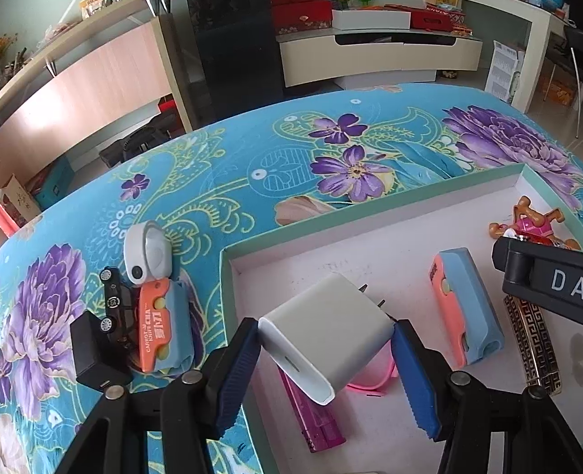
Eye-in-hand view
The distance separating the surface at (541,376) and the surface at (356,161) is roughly 24.2 centimetres.
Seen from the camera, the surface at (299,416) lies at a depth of 13.0 centimetres.
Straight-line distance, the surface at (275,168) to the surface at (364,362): 21.3 centimetres.
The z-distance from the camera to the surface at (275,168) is 27.0 centimetres.
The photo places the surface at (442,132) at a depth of 27.8 centimetres.
